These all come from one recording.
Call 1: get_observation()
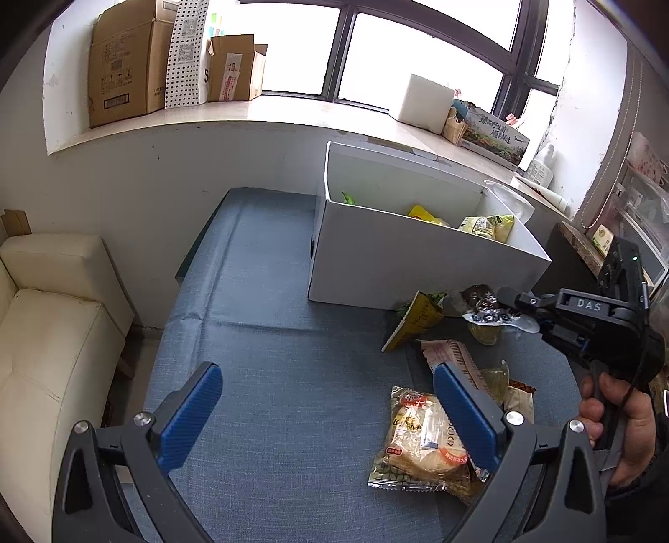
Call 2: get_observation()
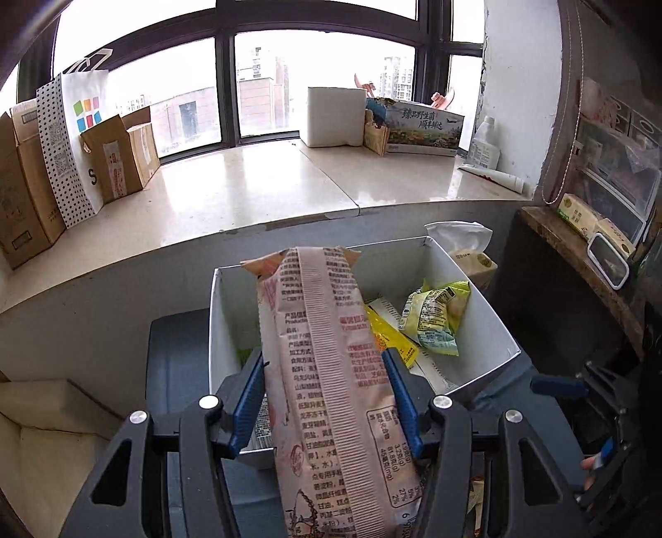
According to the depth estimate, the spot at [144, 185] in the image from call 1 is 15.5 inches from the camera.
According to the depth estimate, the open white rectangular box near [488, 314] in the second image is 9.6 inches from the camera.
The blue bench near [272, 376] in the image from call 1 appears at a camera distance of 8.4 inches.
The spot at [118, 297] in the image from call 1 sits 22.4 inches from the camera.
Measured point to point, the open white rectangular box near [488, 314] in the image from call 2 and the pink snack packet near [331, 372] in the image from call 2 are 9.4 inches apart.
